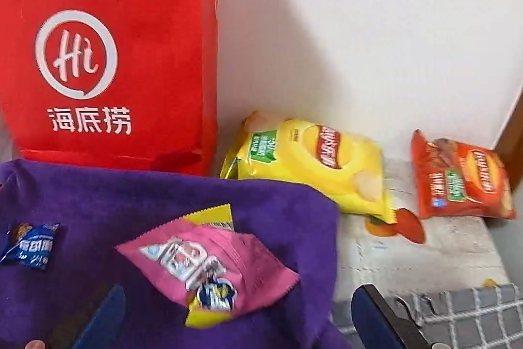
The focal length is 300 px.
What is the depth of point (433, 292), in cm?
23.3
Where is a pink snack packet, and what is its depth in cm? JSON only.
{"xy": [213, 262], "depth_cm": 19.4}
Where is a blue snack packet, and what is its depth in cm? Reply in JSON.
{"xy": [31, 245], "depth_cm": 22.8}
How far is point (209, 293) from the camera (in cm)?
18.9
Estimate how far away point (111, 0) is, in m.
0.17
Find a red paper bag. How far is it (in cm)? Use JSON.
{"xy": [102, 44], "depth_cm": 19.5}
